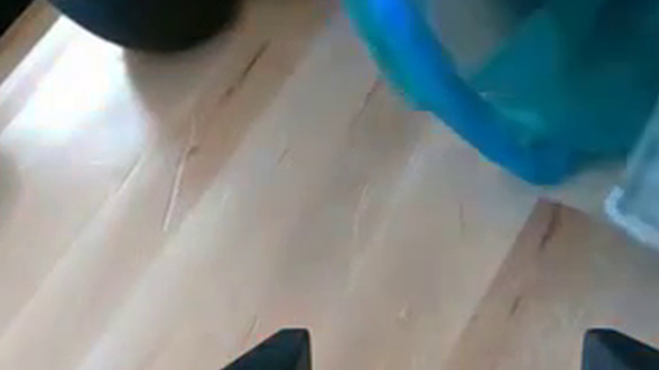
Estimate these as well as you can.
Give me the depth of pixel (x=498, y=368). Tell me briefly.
It's about 24.8 cm away.

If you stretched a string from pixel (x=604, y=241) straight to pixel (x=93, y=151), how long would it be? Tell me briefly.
Around 23.7 cm.

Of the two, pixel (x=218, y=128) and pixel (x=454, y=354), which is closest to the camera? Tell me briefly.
Pixel (x=454, y=354).

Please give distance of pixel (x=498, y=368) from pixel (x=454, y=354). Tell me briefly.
Best guess: 1.6 cm.

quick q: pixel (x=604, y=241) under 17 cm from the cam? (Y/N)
N

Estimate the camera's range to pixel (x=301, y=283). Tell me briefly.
About 29.1 cm.

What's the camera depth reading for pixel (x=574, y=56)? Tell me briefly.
27.1 cm.

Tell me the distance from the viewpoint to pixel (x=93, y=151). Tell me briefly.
Roughly 36.6 cm from the viewpoint.

